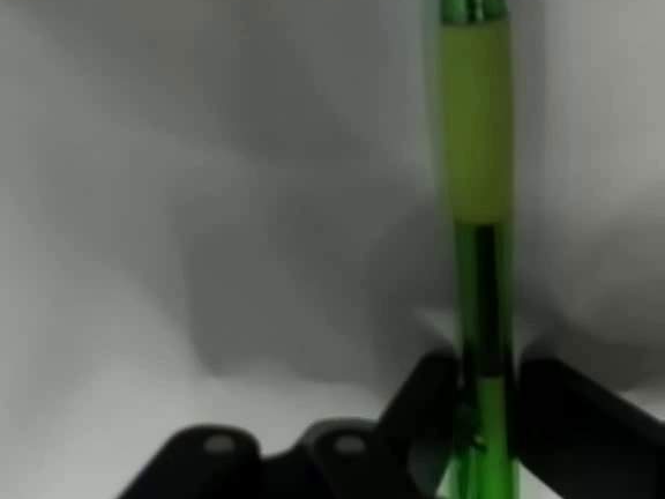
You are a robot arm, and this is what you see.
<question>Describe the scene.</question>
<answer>A green pen stands upright in the view, between the dark jaws of a gripper at the bottom. Behind it is a plain pale grey surface with soft shadows. The picture is dim and rather blurry.</answer>
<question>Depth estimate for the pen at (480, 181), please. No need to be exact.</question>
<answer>141 millimeters</answer>
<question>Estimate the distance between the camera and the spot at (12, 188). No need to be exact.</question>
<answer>149 millimeters</answer>
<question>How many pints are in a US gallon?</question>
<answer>There are eight US pints in a US gallon.</answer>
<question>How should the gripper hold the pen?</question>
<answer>Grip it gently but firmly around the barrel so it doesn't slip or roll.</answer>
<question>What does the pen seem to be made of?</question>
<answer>It seems to be mostly plastic, with shiny, see-through-looking parts.</answer>
